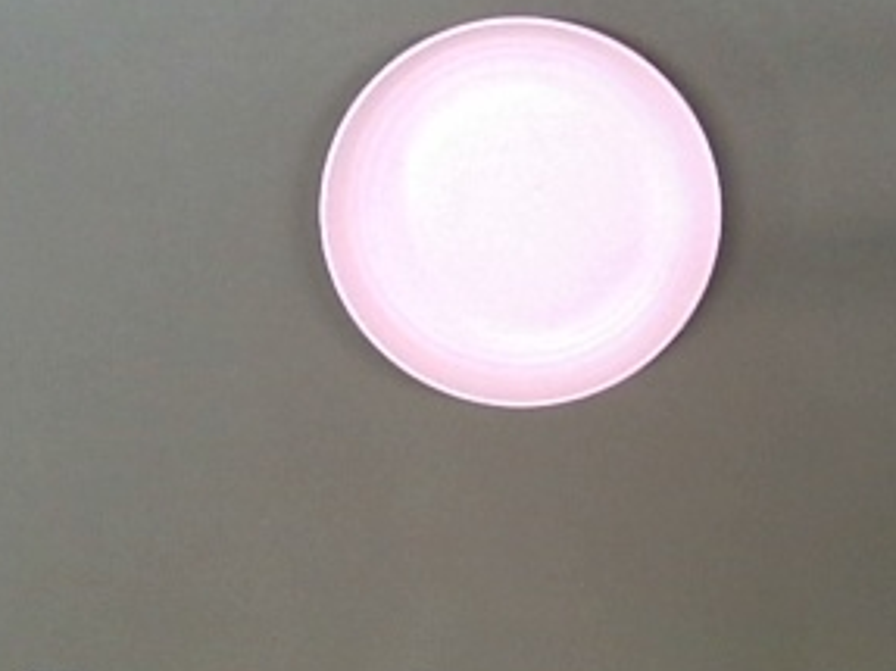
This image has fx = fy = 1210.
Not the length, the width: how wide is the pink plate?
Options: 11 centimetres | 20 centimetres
20 centimetres
